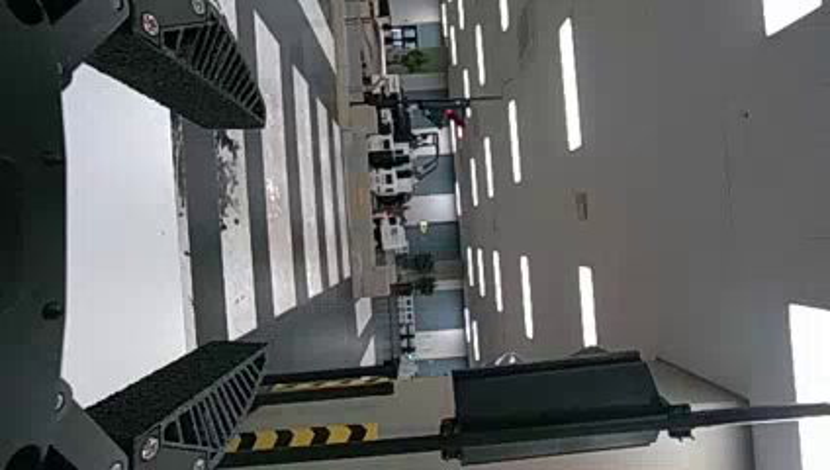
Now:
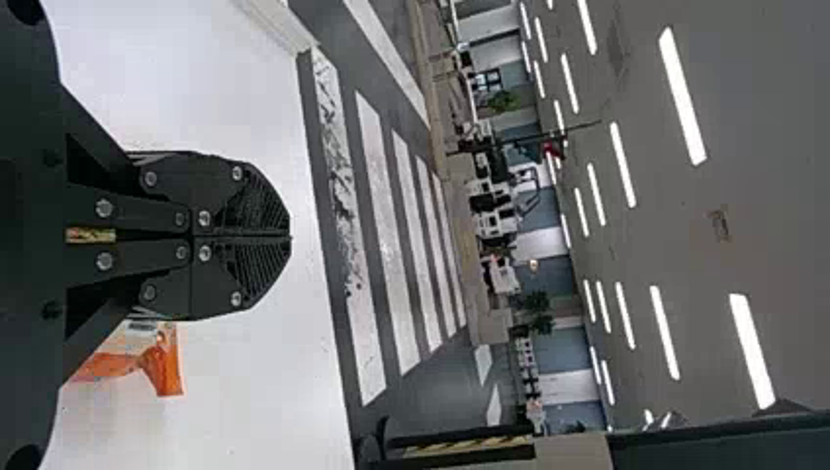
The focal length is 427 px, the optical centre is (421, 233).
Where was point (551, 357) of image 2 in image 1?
[429, 316]
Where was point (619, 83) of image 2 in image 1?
[522, 63]
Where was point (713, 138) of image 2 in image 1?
[589, 129]
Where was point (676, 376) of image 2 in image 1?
[530, 336]
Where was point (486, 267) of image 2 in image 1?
[377, 223]
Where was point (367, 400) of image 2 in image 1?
[233, 337]
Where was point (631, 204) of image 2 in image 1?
[516, 180]
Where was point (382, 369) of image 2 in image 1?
[254, 308]
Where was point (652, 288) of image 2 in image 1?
[523, 258]
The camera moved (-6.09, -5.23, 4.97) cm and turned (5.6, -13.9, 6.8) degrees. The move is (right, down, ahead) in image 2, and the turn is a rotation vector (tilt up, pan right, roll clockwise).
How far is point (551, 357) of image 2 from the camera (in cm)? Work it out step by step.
Same point in image 1: (429, 316)
Lens distortion: small
With the camera's turn undone = (429, 316) rotated by (-5.6, 13.9, -6.8) degrees = (550, 356)
Disparity in x = 550 - 551 = -1 px, too small to triangulate
Estimated depth ≈ 1425.4 cm
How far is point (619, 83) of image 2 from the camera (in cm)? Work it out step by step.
Same point in image 1: (522, 63)
Lens distortion: small
With the camera's turn undone = (522, 63) rotated by (-5.6, 13.9, -6.8) degrees = (614, 80)
Disparity in x = 614 - 619 = -5 px, too small to triangulate
Estimated depth ≈ 556.5 cm
